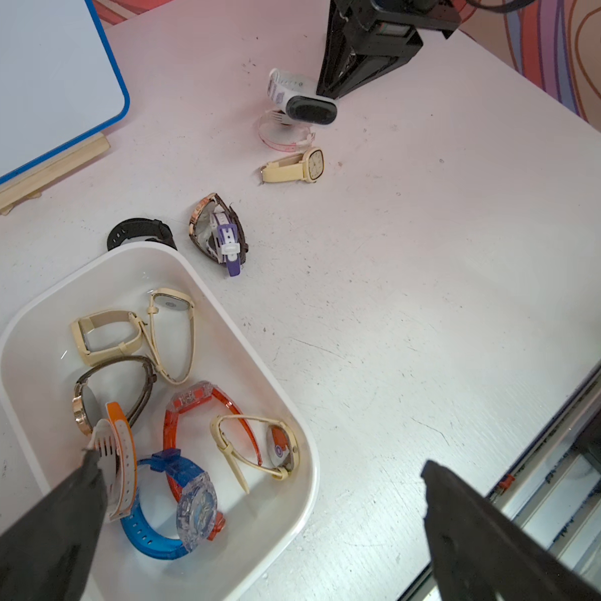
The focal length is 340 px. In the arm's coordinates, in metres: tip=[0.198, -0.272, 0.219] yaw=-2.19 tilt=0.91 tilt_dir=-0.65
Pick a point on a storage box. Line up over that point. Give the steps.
Storage box: at (6, 364)
Spot straight below the gripper: (250, 471)
Error right in the picture ≈ -0.184 m
Error up in the picture ≈ 0.069 m
Picture right, in the arm's axes = (cos(yaw), sin(yaw)) = (cos(-2.19), sin(-2.19)) = (-0.580, -0.814)
Picture up, in the arm's axes = (-sin(yaw), cos(yaw)) = (0.814, -0.580)
Move = error right · picture right + error up · picture up = -0.184 · (-0.580, -0.814) + 0.069 · (0.814, -0.580) = (0.163, 0.110) m
Target = tip + move = (0.198, -0.272) + (0.163, 0.110) = (0.361, -0.162) m
Length of the move = √(0.163² + 0.110²) = 0.197 m
Lined up before moving (within 0.02 m)? 0.197 ≥ 0.02, so no
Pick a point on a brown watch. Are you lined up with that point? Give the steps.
Brown watch: at (241, 232)
Spot straight below the gripper: (250, 471)
Error right in the picture ≈ -0.011 m
Error up in the picture ≈ 0.207 m
Picture right, in the arm's axes = (cos(yaw), sin(yaw)) = (cos(-2.19), sin(-2.19)) = (-0.580, -0.814)
Picture up, in the arm's axes = (-sin(yaw), cos(yaw)) = (0.814, -0.580)
Move = error right · picture right + error up · picture up = -0.011 · (-0.580, -0.814) + 0.207 · (0.814, -0.580) = (0.175, -0.111) m
Target = tip + move = (0.198, -0.272) + (0.175, -0.111) = (0.373, -0.383) m
Length of the move = √(0.175² + (-0.111)²) = 0.207 m
Lined up (within 0.02 m)? 0.207 ≥ 0.02, so no
